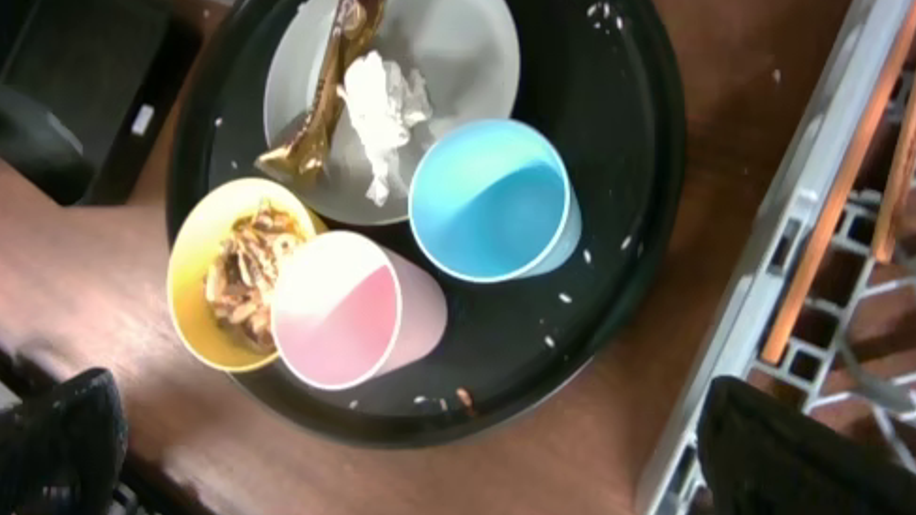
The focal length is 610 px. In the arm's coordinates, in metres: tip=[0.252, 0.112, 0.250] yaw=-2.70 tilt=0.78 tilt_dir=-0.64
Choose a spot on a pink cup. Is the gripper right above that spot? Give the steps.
Pink cup: at (362, 305)
Going straight down, the gripper lands at: (618, 355)
Offset right in the image ≈ -0.140 m
Offset up in the image ≈ 0.027 m
Image right, in the arm's axes = (cos(yaw), sin(yaw)) = (cos(-2.70), sin(-2.70)) = (-0.904, -0.427)
Image up, in the arm's axes = (-sin(yaw), cos(yaw)) = (0.427, -0.904)
Move = offset right × image right + offset up × image up = -0.140 × (-0.904, -0.427) + 0.027 × (0.427, -0.904) = (0.138, 0.035) m
New position = tip + move = (0.252, 0.112) + (0.138, 0.035) = (0.390, 0.147) m
Length of the move = √(0.138² + 0.035²) = 0.142 m
Lined up (within 0.02 m)? 0.142 ≥ 0.02, so no
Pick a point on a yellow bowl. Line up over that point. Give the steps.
Yellow bowl: at (239, 194)
Going straight down, the gripper lands at: (618, 355)
Offset right in the image ≈ -0.232 m
Offset up in the image ≈ 0.102 m
Image right, in the arm's axes = (cos(yaw), sin(yaw)) = (cos(-2.70), sin(-2.70)) = (-0.904, -0.427)
Image up, in the arm's axes = (-sin(yaw), cos(yaw)) = (0.427, -0.904)
Move = offset right × image right + offset up × image up = -0.232 × (-0.904, -0.427) + 0.102 × (0.427, -0.904) = (0.253, 0.007) m
New position = tip + move = (0.252, 0.112) + (0.253, 0.007) = (0.505, 0.119) m
Length of the move = √(0.253² + 0.007²) = 0.253 m
Lined up before moving (within 0.02 m)? 0.253 ≥ 0.02, so no
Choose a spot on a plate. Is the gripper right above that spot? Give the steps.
Plate: at (444, 32)
Going straight down, the gripper lands at: (618, 355)
Offset right in the image ≈ -0.094 m
Offset up in the image ≈ 0.207 m
Image right, in the arm's axes = (cos(yaw), sin(yaw)) = (cos(-2.70), sin(-2.70)) = (-0.904, -0.427)
Image up, in the arm's axes = (-sin(yaw), cos(yaw)) = (0.427, -0.904)
Move = offset right × image right + offset up × image up = -0.094 × (-0.904, -0.427) + 0.207 × (0.427, -0.904) = (0.173, -0.147) m
New position = tip + move = (0.252, 0.112) + (0.173, -0.147) = (0.425, -0.035) m
Length of the move = √(0.173² + (-0.147)²) = 0.227 m
Lined up (within 0.02 m)? 0.227 ≥ 0.02, so no
